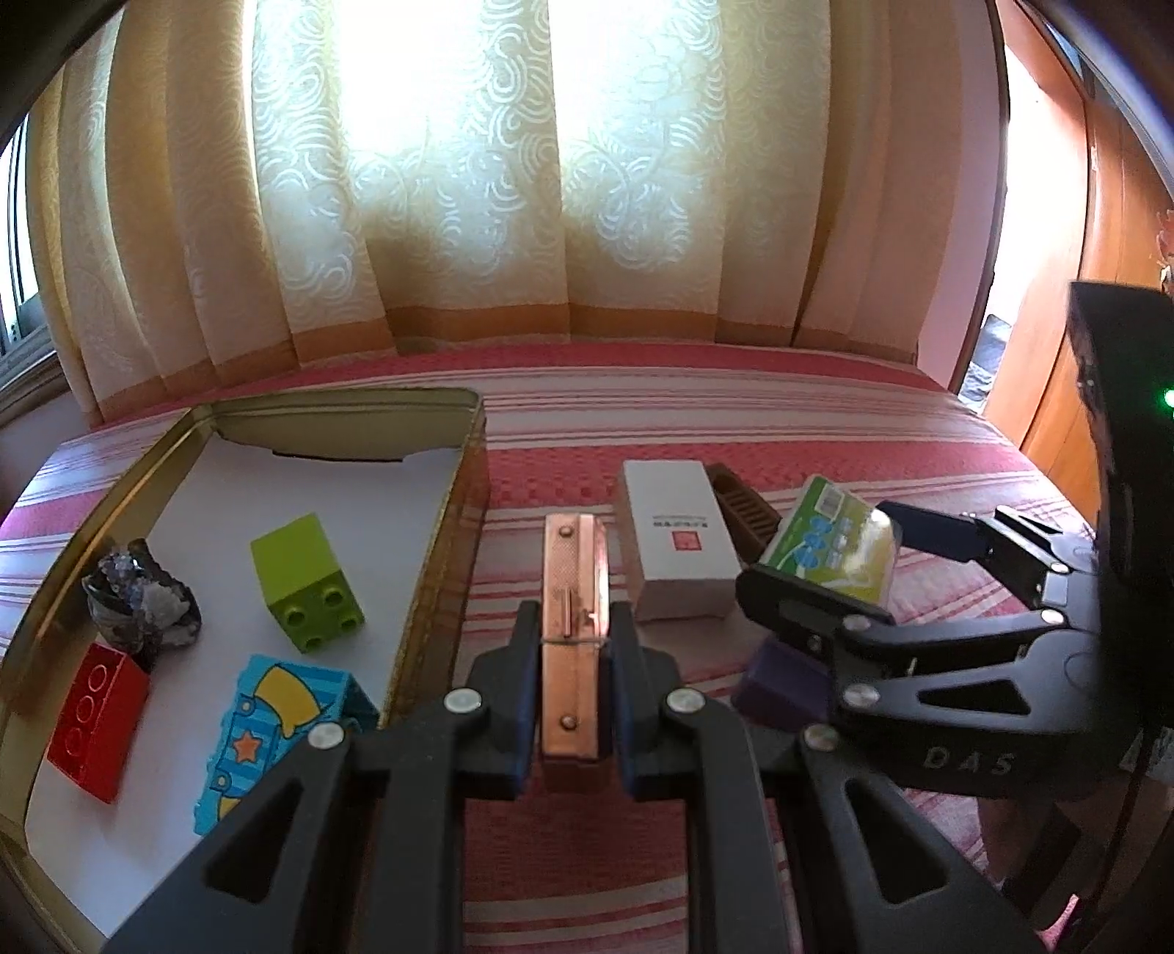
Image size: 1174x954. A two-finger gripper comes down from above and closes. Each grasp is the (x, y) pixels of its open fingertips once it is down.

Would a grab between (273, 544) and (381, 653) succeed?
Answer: Yes

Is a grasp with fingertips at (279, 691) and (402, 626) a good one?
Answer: No

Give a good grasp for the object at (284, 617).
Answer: [[258, 625], [370, 570]]

